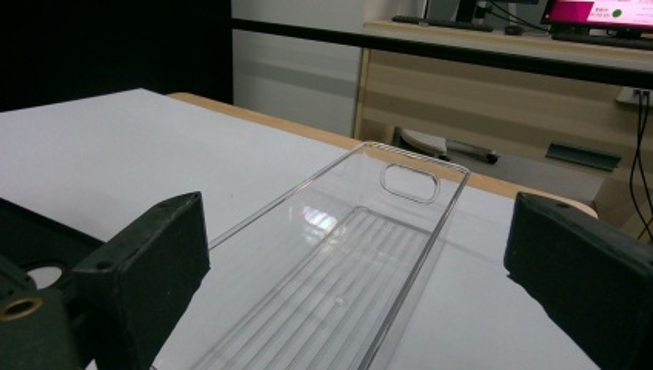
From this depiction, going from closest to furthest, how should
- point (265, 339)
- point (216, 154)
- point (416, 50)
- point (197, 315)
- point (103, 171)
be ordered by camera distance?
point (197, 315) → point (265, 339) → point (103, 171) → point (216, 154) → point (416, 50)

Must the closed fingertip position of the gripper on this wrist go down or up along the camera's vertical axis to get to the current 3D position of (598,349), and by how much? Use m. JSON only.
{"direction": "down", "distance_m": 0.026}

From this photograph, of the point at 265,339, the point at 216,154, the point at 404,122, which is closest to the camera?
the point at 265,339

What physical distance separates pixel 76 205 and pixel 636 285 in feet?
1.27

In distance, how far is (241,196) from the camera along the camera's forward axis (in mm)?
353

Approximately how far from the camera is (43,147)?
41.7 cm

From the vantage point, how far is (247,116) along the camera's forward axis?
65.0 centimetres

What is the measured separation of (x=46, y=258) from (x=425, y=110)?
1.42 metres

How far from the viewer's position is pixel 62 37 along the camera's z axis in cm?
118.6

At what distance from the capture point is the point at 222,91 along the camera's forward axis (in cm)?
163.2

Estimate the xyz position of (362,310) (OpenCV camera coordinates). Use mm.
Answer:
(27, 87, 233)

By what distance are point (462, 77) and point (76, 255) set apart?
138.4cm

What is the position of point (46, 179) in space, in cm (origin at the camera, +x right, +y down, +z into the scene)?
(-29.5, -0.7, 35.1)

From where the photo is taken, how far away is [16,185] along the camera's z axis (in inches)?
13.24

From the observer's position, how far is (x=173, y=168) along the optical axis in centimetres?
39.5

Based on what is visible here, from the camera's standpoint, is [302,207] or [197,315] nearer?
[197,315]

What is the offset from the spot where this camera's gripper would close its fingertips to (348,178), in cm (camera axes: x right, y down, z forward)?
(1.3, -1.5, 19.1)

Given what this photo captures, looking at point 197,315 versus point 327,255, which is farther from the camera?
point 327,255

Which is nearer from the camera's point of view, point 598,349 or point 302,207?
point 598,349

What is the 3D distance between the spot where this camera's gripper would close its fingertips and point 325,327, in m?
0.14

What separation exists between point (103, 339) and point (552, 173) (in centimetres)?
240.9

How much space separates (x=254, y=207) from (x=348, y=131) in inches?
53.88

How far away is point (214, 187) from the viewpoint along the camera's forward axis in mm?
365

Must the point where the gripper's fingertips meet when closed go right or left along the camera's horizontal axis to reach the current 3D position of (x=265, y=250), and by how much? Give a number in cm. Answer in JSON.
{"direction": "left", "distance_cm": 4.8}

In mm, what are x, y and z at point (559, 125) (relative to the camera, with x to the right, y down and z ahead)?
(862, -221, 1214)

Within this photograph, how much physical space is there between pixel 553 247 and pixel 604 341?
0.069 feet

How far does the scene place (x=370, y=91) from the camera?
154.9 centimetres
